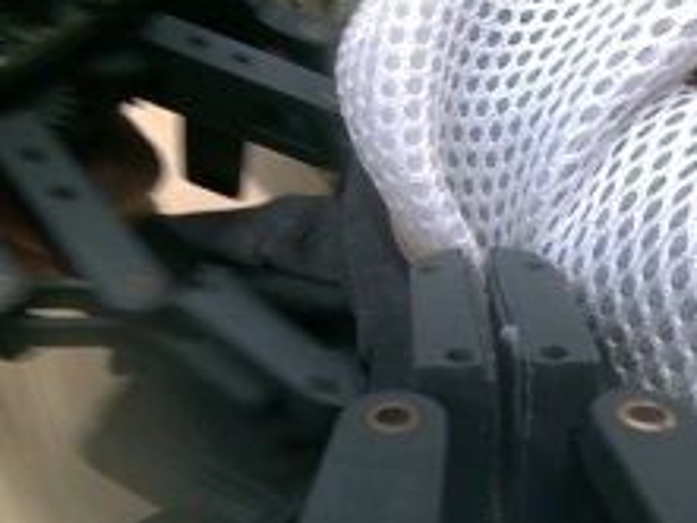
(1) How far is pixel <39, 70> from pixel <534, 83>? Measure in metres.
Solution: roughly 0.099 m
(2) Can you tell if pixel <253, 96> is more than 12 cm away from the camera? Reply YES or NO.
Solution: YES
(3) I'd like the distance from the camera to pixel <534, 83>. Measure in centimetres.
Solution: roughly 14.3 cm
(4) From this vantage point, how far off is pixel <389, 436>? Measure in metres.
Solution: roughly 0.067 m
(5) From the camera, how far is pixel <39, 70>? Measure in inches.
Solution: roughly 5.4 in
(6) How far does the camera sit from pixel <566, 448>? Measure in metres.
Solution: roughly 0.075 m
